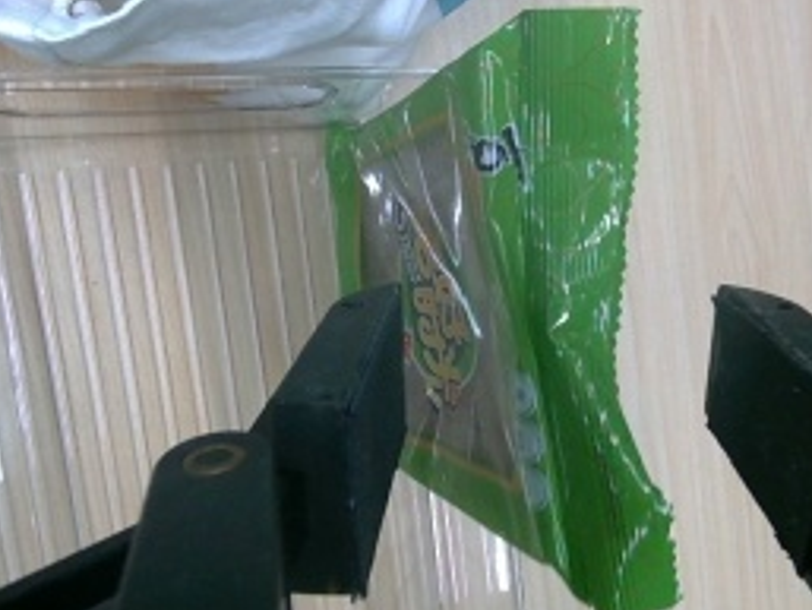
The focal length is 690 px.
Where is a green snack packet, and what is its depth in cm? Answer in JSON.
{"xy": [510, 311], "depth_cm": 13.3}
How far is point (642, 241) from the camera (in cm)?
30.7
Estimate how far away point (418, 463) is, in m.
0.195
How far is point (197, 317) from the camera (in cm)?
23.8
